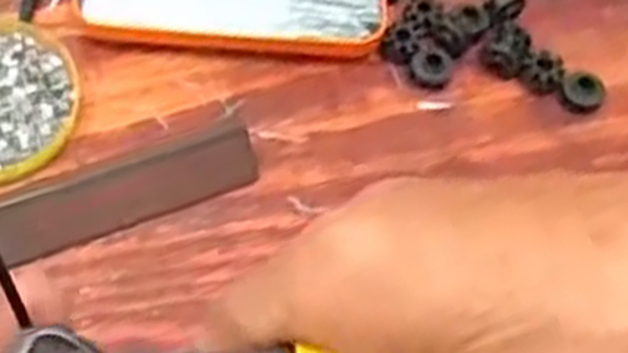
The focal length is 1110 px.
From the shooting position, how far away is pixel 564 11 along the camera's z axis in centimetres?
55.7

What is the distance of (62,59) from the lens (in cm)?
49.8

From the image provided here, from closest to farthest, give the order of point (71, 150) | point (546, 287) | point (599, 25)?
1. point (546, 287)
2. point (71, 150)
3. point (599, 25)

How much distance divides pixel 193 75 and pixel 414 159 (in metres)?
0.11

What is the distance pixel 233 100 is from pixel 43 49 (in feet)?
0.30

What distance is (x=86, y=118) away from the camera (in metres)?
0.49

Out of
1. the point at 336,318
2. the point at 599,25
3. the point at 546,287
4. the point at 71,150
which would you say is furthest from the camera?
the point at 599,25

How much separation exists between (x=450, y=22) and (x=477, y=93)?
36 mm

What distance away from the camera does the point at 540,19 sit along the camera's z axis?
55.2 cm

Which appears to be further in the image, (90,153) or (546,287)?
(90,153)

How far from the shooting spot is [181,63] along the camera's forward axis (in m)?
0.52

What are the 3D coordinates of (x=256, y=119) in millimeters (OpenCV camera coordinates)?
(-26, -26, 501)

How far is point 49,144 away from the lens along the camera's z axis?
47.9 centimetres

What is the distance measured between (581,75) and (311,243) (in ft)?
1.05

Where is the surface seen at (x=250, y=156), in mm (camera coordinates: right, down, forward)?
(-28, -9, 483)

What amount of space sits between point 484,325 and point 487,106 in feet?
1.07

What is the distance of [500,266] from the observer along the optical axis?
7.96 inches

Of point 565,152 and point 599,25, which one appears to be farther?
point 599,25

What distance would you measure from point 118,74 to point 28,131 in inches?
2.03

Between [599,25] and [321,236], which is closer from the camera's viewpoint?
[321,236]

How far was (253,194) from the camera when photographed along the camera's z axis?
480 millimetres

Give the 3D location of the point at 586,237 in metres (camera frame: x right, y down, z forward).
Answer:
(0.047, 0.010, 0.199)

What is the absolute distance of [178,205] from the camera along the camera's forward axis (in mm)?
472
